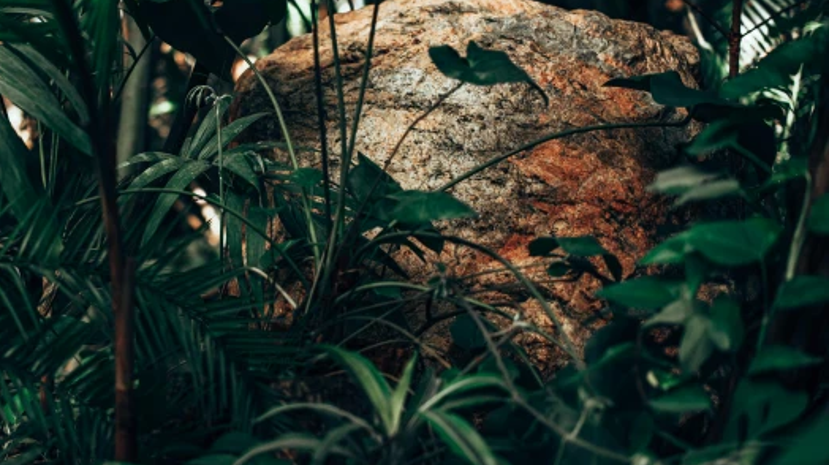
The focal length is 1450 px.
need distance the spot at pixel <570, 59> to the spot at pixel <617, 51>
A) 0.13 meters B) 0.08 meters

A) 0.13 meters

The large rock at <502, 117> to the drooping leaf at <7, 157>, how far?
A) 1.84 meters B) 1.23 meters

B) 1.23 meters

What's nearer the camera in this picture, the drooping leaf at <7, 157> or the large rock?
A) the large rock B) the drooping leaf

B) the drooping leaf

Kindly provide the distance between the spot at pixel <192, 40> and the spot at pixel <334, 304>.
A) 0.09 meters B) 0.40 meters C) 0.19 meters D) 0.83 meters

D) 0.83 meters

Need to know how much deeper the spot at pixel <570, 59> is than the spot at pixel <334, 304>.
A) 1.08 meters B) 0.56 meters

B) 0.56 meters

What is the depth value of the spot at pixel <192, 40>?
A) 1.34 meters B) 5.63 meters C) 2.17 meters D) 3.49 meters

D) 3.49 meters

